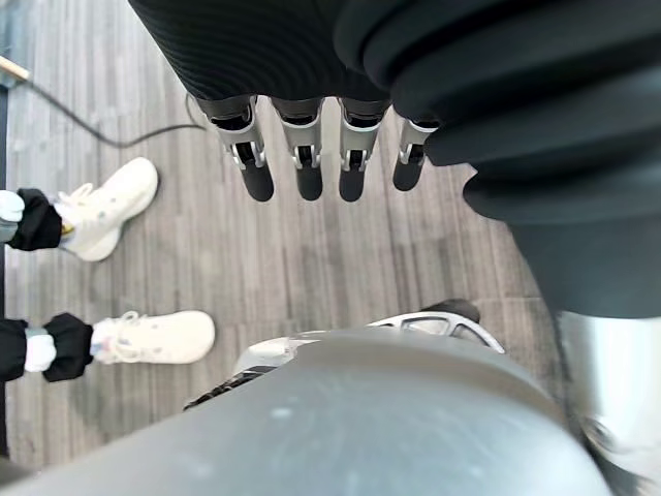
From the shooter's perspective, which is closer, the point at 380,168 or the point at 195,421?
the point at 195,421

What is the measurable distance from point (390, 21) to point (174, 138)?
79.0cm

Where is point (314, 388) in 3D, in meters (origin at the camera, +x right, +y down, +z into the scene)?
(-0.013, 0.066, 0.159)

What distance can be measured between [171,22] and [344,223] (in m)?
0.538

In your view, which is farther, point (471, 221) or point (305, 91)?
point (471, 221)

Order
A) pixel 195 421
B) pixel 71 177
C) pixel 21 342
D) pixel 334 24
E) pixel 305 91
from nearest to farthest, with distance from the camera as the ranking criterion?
pixel 334 24 < pixel 305 91 < pixel 195 421 < pixel 21 342 < pixel 71 177

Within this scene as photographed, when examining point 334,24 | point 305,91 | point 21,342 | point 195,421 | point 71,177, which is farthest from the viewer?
point 71,177

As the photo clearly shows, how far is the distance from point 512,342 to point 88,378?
0.865 meters

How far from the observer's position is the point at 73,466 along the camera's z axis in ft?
0.496

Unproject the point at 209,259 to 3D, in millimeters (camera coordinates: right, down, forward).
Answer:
(-274, 5, 658)

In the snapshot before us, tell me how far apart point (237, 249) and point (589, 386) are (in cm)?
63.1

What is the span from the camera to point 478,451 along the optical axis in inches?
4.23

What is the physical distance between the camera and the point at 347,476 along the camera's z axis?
0.361 feet

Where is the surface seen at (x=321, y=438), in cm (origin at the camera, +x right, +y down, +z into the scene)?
(-0.7, 7.3, 12.7)

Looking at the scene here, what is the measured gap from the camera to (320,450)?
0.400 ft

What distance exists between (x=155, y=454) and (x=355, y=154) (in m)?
0.163

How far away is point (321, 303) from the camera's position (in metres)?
0.593

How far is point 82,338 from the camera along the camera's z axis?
0.574 m

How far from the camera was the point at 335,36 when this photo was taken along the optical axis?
6.3 centimetres

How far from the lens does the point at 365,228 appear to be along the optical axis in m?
0.589

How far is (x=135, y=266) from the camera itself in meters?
0.693

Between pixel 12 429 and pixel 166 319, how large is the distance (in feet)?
1.753

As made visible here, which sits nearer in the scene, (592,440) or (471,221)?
(592,440)
